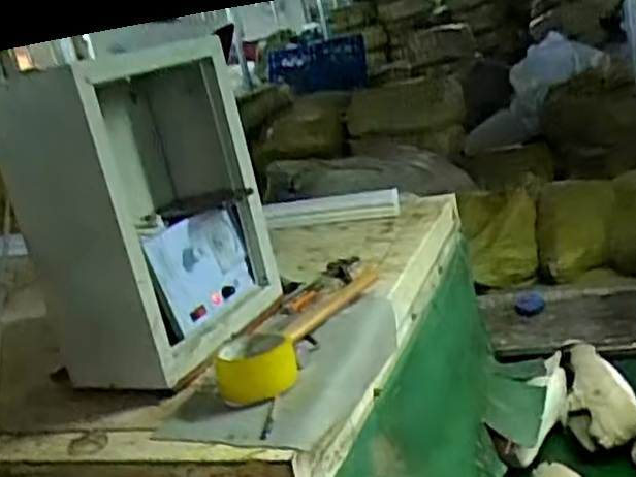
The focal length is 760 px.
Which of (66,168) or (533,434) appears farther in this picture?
(533,434)

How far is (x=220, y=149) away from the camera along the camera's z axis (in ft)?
3.693

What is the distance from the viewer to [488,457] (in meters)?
1.176

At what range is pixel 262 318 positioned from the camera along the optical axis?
3.627 feet

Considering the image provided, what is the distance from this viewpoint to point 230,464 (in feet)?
2.561

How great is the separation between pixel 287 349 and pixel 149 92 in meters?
0.436

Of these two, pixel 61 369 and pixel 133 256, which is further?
pixel 61 369

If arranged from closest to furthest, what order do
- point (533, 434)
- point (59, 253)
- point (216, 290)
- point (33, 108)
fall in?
point (33, 108)
point (59, 253)
point (216, 290)
point (533, 434)

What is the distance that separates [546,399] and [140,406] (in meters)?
0.717

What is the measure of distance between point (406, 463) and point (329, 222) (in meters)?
0.574

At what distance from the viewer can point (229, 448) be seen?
800 millimetres

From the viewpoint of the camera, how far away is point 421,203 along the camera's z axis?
1.454m

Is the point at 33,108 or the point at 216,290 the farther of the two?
the point at 216,290

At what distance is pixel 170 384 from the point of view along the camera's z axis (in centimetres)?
94.3

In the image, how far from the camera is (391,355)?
3.552ft

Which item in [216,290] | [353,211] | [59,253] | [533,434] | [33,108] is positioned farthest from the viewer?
[353,211]

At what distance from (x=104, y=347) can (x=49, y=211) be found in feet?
0.637

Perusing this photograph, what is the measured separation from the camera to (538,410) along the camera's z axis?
1.291 meters

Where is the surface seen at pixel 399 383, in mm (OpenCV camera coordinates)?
(112, 200, 1051)

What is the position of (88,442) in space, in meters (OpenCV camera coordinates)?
(-0.265, 0.235, 0.890)

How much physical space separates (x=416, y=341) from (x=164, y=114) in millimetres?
502

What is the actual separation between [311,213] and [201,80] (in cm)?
45.2

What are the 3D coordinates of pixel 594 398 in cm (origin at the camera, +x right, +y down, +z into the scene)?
(46.7, 27.0, 127.8)
